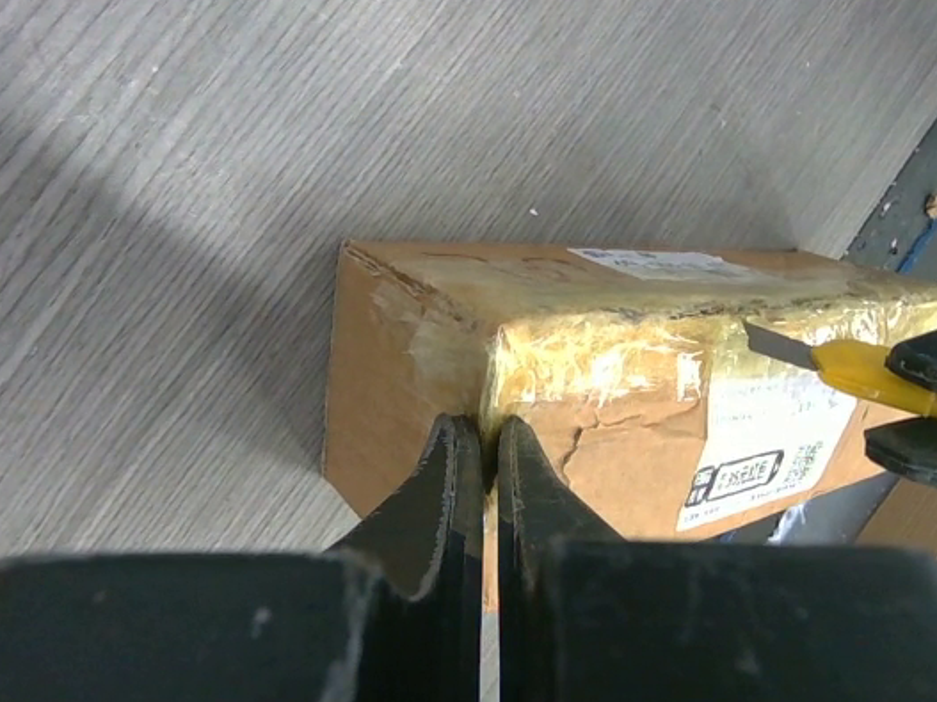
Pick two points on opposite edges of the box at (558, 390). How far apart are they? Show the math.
Real size ≈ 16.1 cm
Opposite edges: (330, 384), (850, 399)
Size in the image = √((850 - 330)² + (399 - 384)²) = 520 px
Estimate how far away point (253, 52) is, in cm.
15.5
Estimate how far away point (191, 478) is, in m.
0.18
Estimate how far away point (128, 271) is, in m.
0.15
